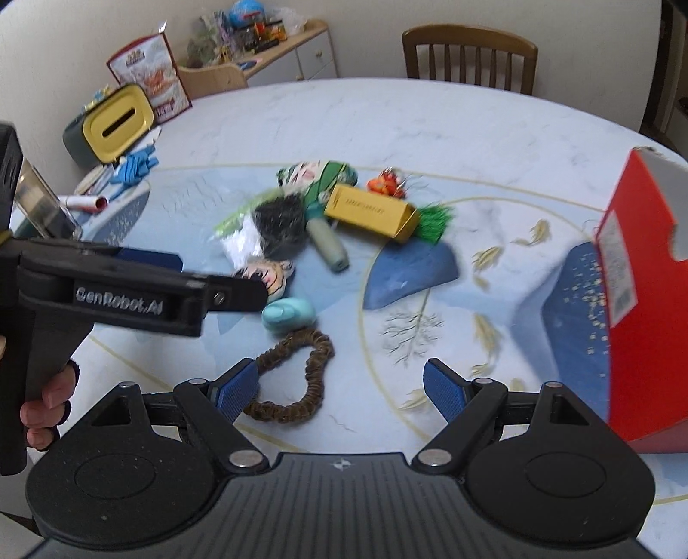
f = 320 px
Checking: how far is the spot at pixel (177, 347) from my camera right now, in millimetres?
256 millimetres
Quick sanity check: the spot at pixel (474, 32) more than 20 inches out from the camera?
Yes
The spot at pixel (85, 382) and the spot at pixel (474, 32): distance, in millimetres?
1240 millimetres
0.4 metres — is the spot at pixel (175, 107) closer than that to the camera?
No
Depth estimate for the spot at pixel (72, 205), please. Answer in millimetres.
471 millimetres
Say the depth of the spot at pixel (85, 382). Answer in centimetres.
24.9 centimetres
